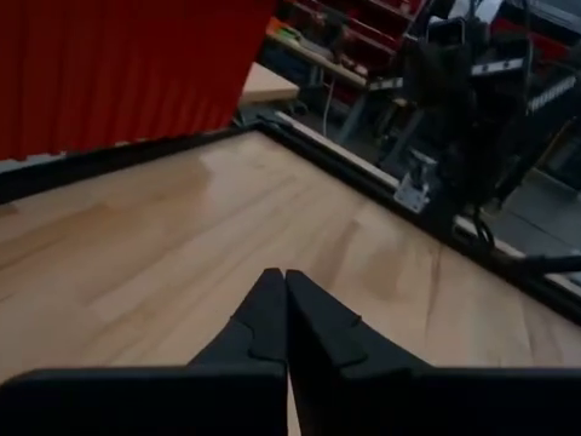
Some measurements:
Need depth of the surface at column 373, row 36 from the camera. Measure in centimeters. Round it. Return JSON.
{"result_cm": 307}
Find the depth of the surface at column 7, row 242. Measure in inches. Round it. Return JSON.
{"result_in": 12}
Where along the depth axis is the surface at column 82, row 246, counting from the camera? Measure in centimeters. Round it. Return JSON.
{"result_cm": 34}
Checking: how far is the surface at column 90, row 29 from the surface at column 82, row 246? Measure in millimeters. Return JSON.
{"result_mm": 188}
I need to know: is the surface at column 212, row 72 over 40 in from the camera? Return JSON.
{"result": false}
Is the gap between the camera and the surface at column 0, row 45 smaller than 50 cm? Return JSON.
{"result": true}
